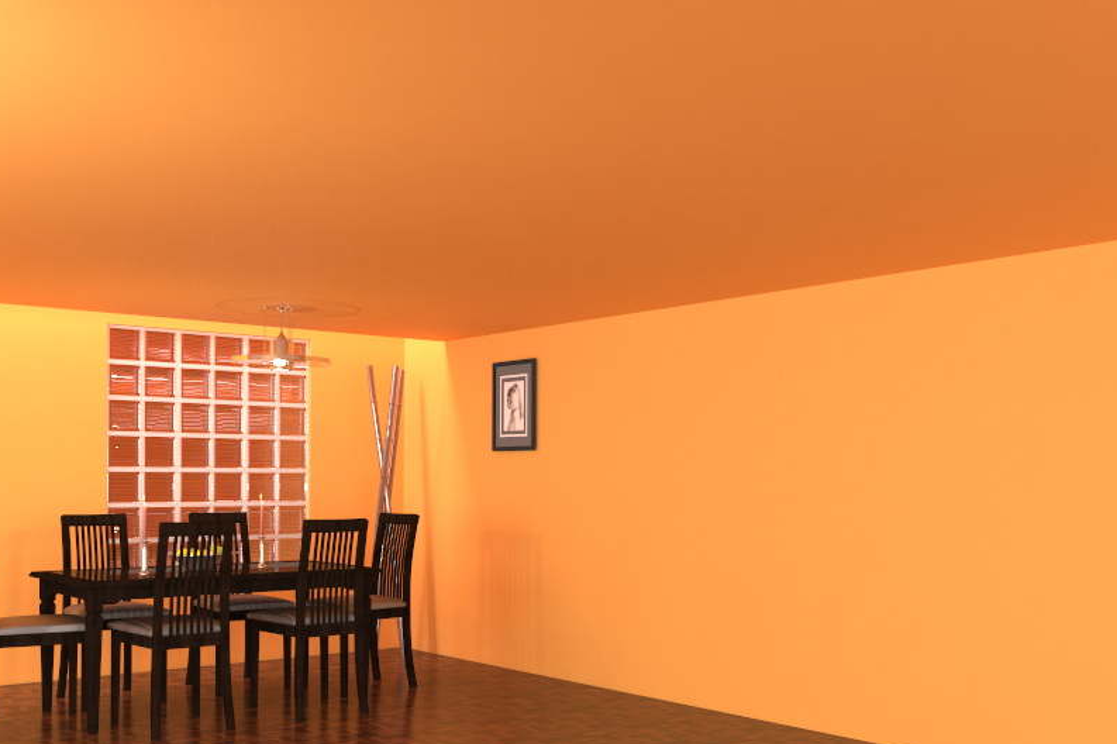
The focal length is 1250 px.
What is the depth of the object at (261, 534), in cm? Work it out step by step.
Edge pixels: (261, 499), (263, 564)
True span ≈ 28.6 cm
Apparent span = √((263 − 261)² + (564 − 499)²) = 65 px
Depth = focal length × true span / apparent span = 1250 × 28.6 / 65 = 550.0 cm
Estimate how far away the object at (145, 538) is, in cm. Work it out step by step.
Edge pixels: (145, 508), (144, 575)
True span ≈ 27.1 cm
Apparent span = √((145 − 144)² + (575 − 508)²) = 67 px
Depth = focal length × true span / apparent span = 1250 × 27.1 / 67 = 505.6 cm
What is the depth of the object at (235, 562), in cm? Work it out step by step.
Edge pixels: (177, 562), (245, 562)
True span ≈ 29.0 cm
Apparent span = 245 − 177 = 68 px
Depth = focal length × true span / apparent span = 1250 × 29.0 / 68 = 533.1 cm
